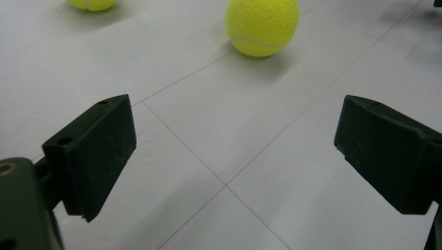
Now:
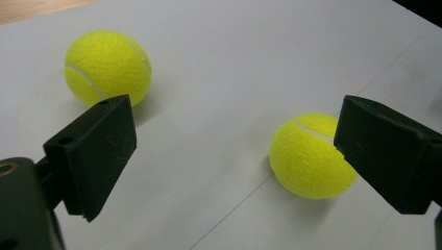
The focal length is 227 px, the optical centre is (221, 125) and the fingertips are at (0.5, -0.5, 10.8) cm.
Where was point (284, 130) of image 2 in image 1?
[236, 3]
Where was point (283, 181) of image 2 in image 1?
[237, 45]
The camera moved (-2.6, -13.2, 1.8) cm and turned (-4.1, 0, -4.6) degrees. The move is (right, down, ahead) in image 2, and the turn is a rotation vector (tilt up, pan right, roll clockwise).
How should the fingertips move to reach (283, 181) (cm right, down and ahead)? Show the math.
Same point in image 1: (237, 45)
Lens distortion: small
Without the rotation = (237, 45) rotated by (4.1, 0, 4.6) degrees = (245, 28)
Parallax in y = 28 - 181 = -153 px
Pixels from centre = 28 - 125 = -97 px
Depth = (focal length * move down - pixels from centre * move ahead) / parallax = (227 * (-13.2) - (-97) * 1.8) / (-153) = (-2996.4 - (-174.6)) / (-153) = -2821.8 / (-153) = 18.4 cm
Right of the camera = (x - centre x) * depth / focal length = (283 - 221) * 18.4 / 227 = 5.0 cm
Down from the camera = (y - centre y) * depth / focal length = (181 - 125) * 18.4 / 227 = 4.5 cm
Offset = (right, down, depth) - fingertips = (5.0, 4.5, 18.4) - (0.5, -0.5, 10.8) = (4.5, 5.0, 7.6) cm
Between the fingers? no
